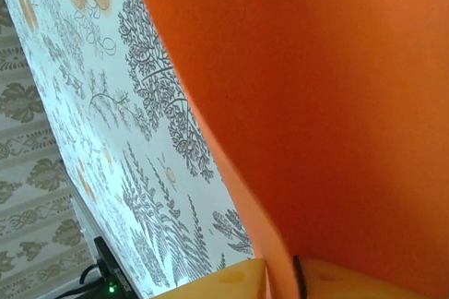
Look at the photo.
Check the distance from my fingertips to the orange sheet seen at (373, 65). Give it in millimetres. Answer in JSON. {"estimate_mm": 60}
